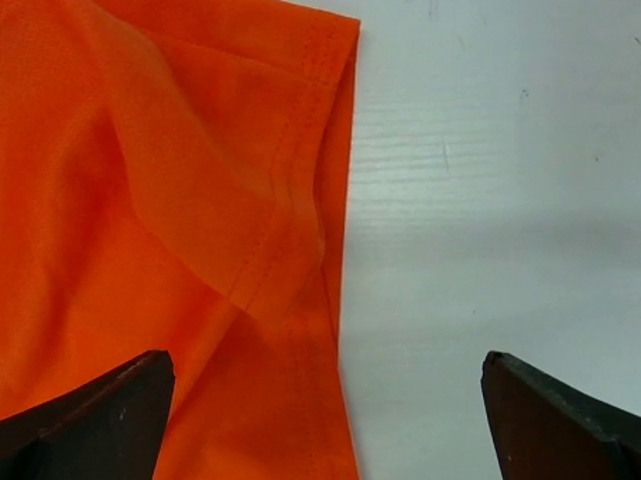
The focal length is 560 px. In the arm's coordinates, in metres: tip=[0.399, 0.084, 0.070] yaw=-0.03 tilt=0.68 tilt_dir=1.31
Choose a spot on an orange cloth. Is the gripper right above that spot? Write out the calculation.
Orange cloth: at (44, 263)
Going straight down, the gripper lands at: (295, 307)
Offset right in the picture ≈ -0.086 m
Offset up in the picture ≈ 0.020 m
Picture right, in the arm's axes = (cos(yaw), sin(yaw)) = (cos(-0.03), sin(-0.03)) = (1.000, -0.030)
Picture up, in the arm's axes = (-sin(yaw), cos(yaw)) = (0.030, 1.000)
Move = offset right × picture right + offset up × picture up = -0.086 × (1.000, -0.030) + 0.020 × (0.030, 1.000) = (-0.085, 0.023) m
Target = tip + move = (0.399, 0.084) + (-0.085, 0.023) = (0.314, 0.107) m
Distance to move = √((-0.085)² + 0.023²) = 0.088 m
Lined up (within 0.02 m)? 0.088 ≥ 0.02, so no
